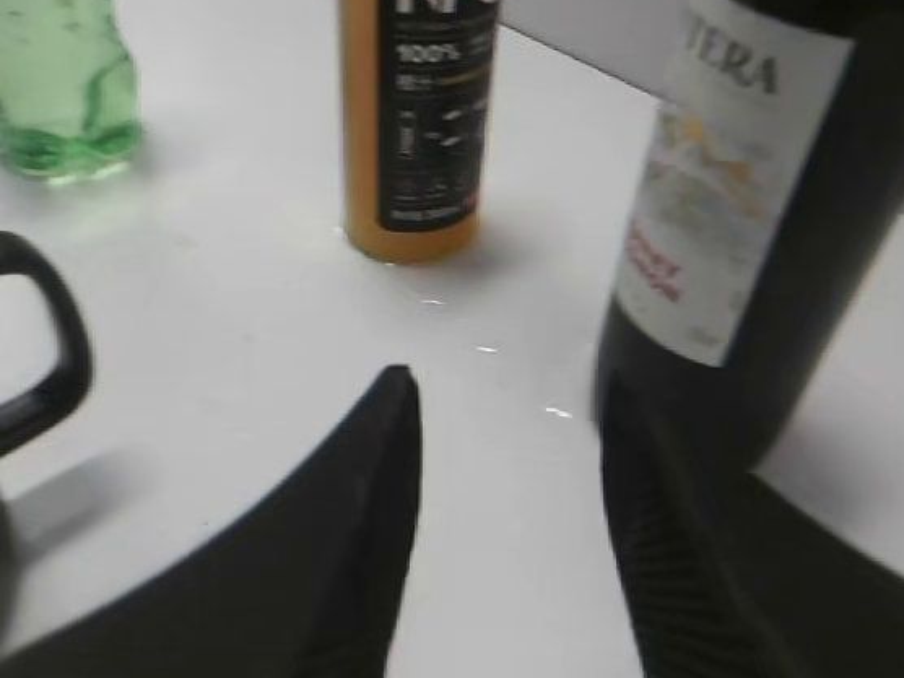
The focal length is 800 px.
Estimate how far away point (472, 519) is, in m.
0.209
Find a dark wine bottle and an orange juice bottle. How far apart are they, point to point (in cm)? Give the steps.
Dark wine bottle: at (781, 178), depth ≈ 16.0 cm
Orange juice bottle: at (425, 82), depth ≈ 24.1 cm
Difference in the image plane ≈ 8.9 cm
Depth difference = 24.1 − 16.0 = 8.1 cm
Straight-line distance = √(difference in the image plane² + depth difference²) = √(8.9² + 8.1²) = 12.0 cm
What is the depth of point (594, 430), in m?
0.234
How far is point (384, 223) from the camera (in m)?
0.275
